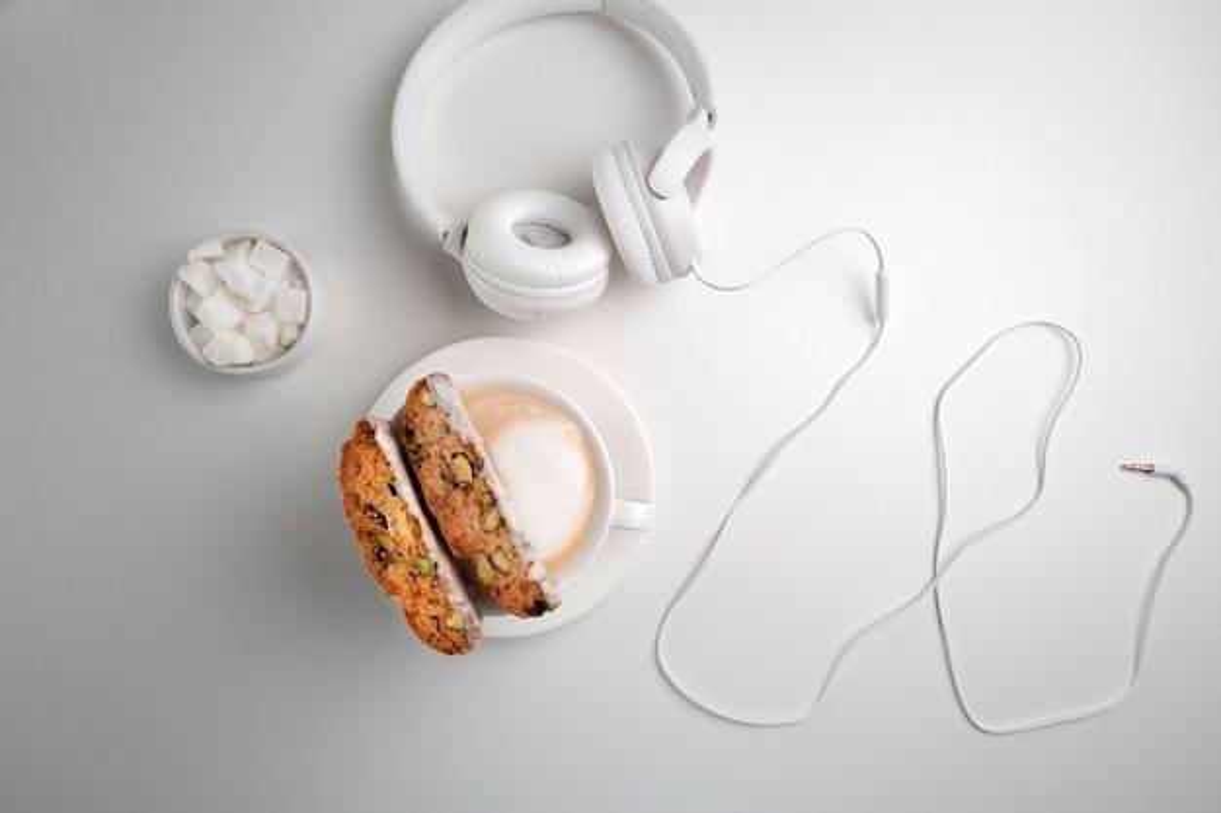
Could you estimate how far the white saucer is from the camera?
a. 0.695 m b. 0.496 m
b
Could you estimate how far the headphone ear cup @ (535,254) is from the camera?
a. 0.451 m b. 0.684 m c. 0.297 m
a
Could you estimate how far the white coffee cup @ (551,468) is from the camera?
a. 0.213 m b. 0.451 m
b
Could you estimate how far the biscotti cookie @ (472,500) is from the camera?
a. 0.931 m b. 2.031 m c. 0.427 m
c
Could you estimate how far point (340,104) is from the camera?
a. 0.526 m b. 1.006 m
a
